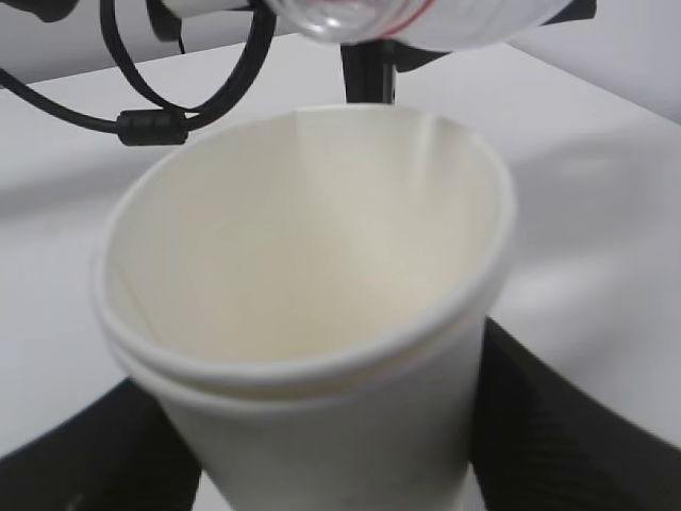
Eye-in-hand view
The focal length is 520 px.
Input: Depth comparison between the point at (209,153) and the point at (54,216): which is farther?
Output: The point at (54,216)
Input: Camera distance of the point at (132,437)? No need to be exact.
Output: 74 millimetres
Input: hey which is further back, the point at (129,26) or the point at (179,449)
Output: The point at (129,26)
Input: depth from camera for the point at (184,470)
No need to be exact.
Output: 90 millimetres
